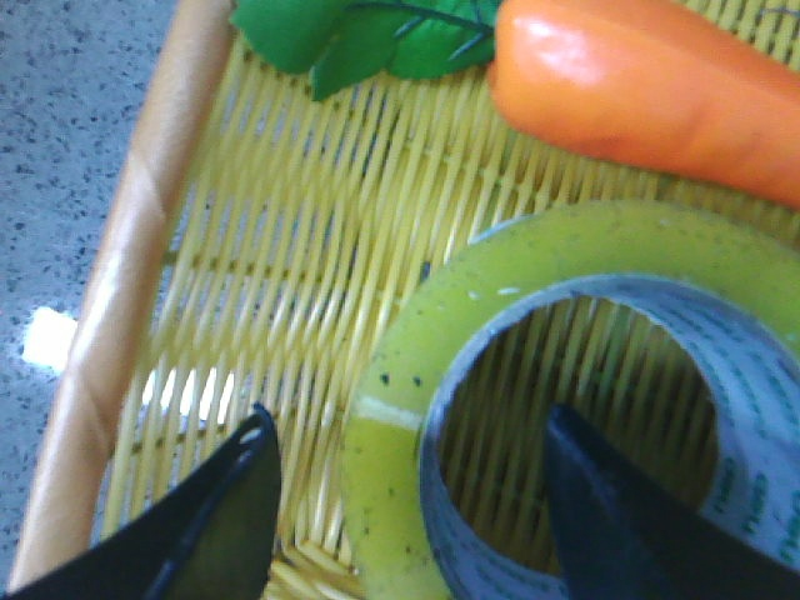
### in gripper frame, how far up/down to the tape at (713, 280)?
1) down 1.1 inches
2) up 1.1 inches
2

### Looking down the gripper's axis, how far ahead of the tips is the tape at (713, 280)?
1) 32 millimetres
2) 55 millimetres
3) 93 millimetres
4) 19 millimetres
4

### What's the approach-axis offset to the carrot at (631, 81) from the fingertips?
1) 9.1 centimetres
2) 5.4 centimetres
2

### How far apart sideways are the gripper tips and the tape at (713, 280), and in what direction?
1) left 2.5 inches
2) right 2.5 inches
2

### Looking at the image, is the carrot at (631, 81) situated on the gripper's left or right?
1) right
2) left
1

